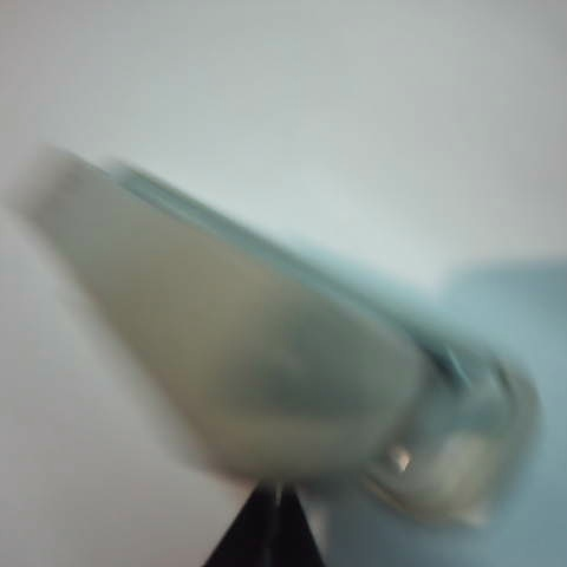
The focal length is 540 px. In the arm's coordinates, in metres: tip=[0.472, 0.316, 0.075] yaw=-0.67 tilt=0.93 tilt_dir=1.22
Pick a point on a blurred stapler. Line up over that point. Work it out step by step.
Blurred stapler: pixel (260, 365)
Spot straight below the gripper: (343, 484)
Offset right in the picture ≈ -0.025 m
Offset up in the picture ≈ 0.028 m
Picture right, in the arm's axes = (cos(yaw), sin(yaw)) = (cos(-0.67), sin(-0.67)) = (0.784, -0.621)
Picture up, in the arm's axes = (-sin(yaw), cos(yaw)) = (0.621, 0.784)
Move = offset right × picture right + offset up × picture up = -0.025 × (0.784, -0.621) + 0.028 × (0.621, 0.784) = (-0.002, 0.037) m
Goal = tip + move = (0.472, 0.316) + (-0.002, 0.037) = (0.470, 0.353) m
Distance to move = √((-0.002)² + 0.037²) = 0.037 m
Lined up already (within 0.02 m)? 0.037 ≥ 0.02, so no
